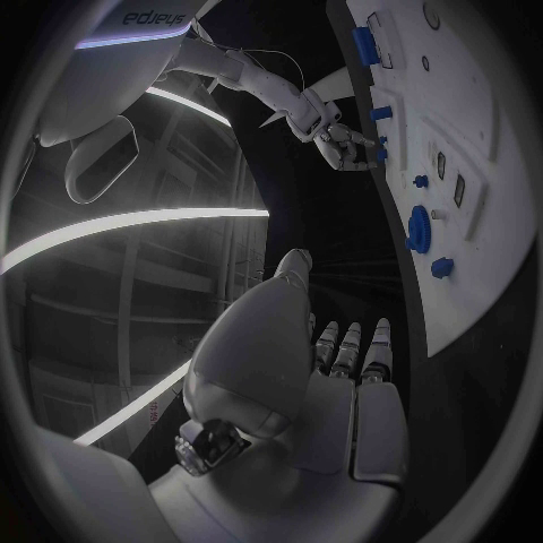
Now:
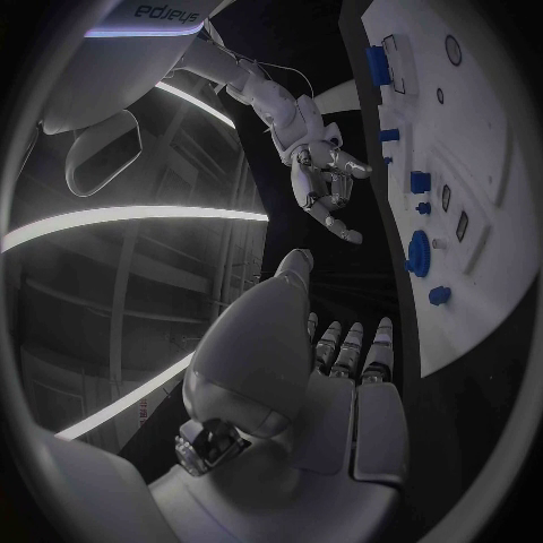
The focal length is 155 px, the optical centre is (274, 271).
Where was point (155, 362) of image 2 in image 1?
[163, 365]
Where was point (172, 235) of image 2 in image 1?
[174, 238]
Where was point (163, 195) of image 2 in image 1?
[163, 199]
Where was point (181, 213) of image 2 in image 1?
[182, 215]
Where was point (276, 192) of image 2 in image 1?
[275, 187]
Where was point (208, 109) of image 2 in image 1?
[203, 109]
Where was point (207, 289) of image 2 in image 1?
[212, 288]
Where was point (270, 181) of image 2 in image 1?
[269, 176]
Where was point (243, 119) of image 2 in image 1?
[238, 116]
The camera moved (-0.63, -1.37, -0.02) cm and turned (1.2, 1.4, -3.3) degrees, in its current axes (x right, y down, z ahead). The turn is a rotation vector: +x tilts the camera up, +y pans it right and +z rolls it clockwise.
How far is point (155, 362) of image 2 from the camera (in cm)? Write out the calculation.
In image 1: (163, 365)
Lens distortion: too large to triangulate
Depth by eye: about 176.9 cm
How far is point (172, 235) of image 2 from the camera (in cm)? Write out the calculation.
In image 1: (174, 238)
Lens distortion: too large to triangulate
Depth by eye: about 192.7 cm
